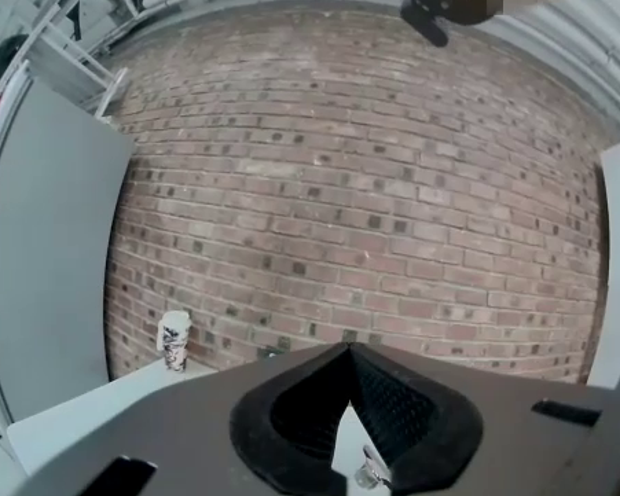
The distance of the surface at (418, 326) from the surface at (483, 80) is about 101 centimeters.
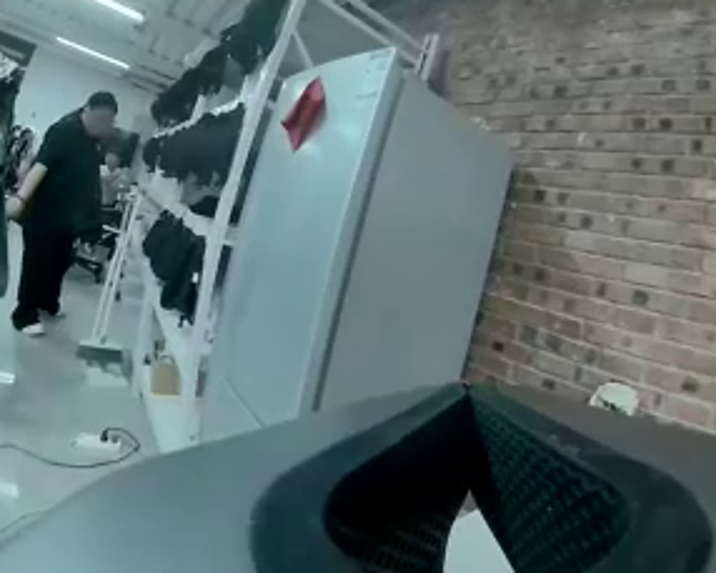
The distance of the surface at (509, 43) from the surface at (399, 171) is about 84 centimeters.
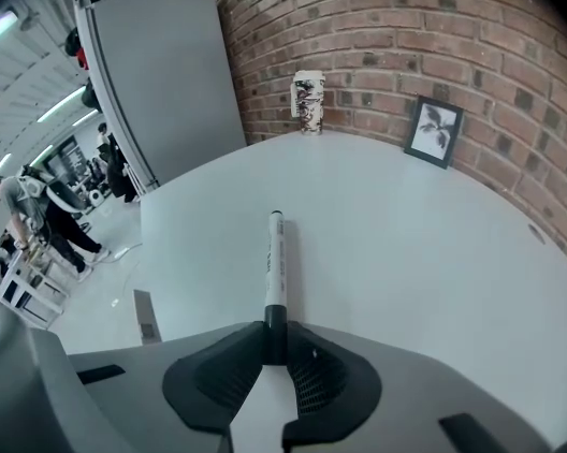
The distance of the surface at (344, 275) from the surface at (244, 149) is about 43 centimeters.
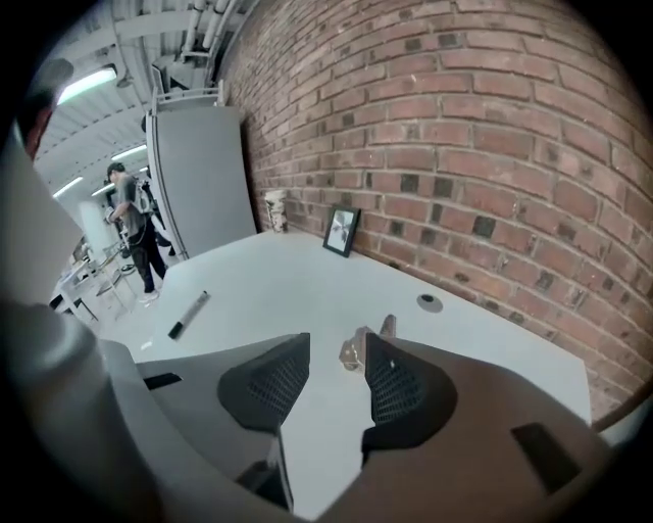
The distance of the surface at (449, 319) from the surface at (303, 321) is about 29 centimeters.
